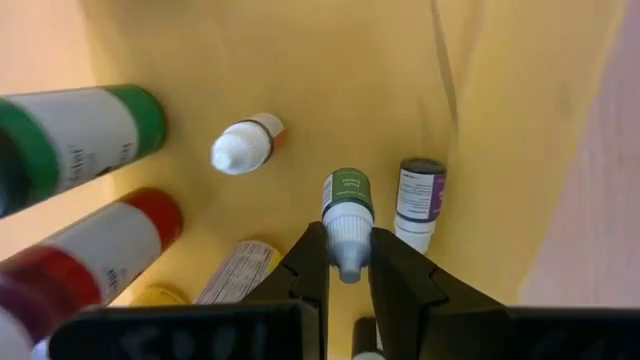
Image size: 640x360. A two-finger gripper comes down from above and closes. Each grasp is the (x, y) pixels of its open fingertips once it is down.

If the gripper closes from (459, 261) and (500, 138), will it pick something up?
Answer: No

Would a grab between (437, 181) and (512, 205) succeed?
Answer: No

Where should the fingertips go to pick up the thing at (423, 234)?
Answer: [[369, 191], [459, 199]]

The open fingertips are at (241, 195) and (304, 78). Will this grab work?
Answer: Yes

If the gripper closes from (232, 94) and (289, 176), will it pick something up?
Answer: Yes

